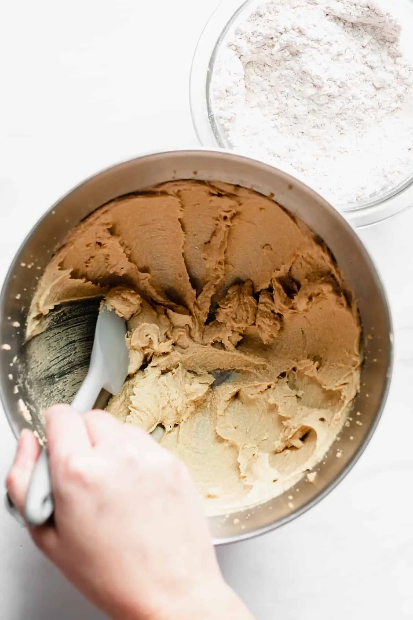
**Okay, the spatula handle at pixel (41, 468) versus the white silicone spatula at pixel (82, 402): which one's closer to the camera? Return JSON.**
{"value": "spatula handle"}

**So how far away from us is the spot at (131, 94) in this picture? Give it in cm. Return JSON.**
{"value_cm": 62.1}

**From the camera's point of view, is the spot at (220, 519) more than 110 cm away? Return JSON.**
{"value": false}

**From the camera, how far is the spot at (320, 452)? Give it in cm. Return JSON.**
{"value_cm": 49.7}

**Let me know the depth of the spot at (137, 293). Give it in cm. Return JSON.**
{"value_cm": 56.8}

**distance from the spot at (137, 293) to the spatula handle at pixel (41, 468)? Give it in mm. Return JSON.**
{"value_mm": 176}

